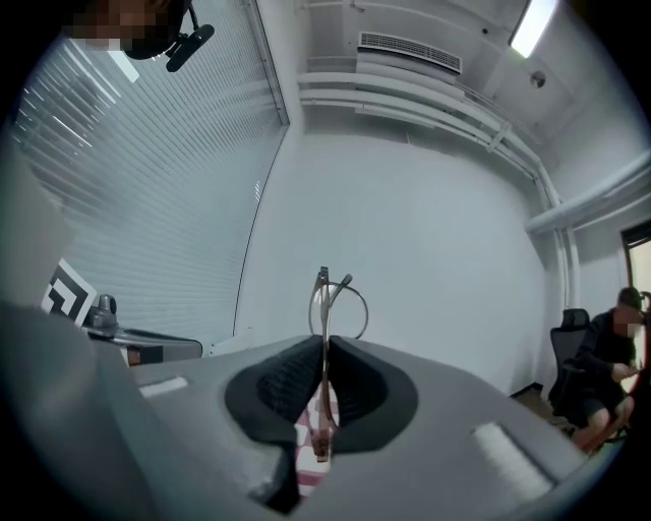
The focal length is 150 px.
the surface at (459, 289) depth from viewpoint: 95 centimeters
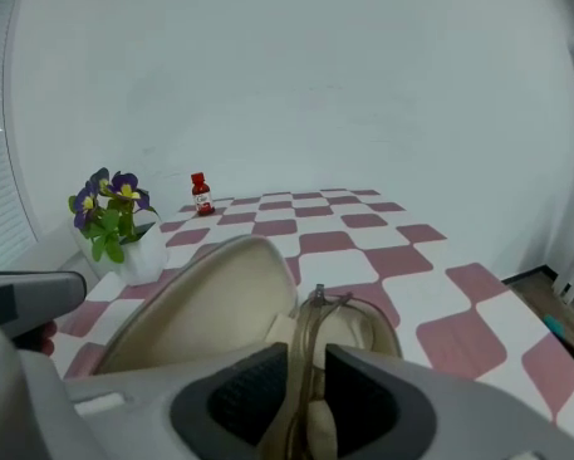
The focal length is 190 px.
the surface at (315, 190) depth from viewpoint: 61 centimeters
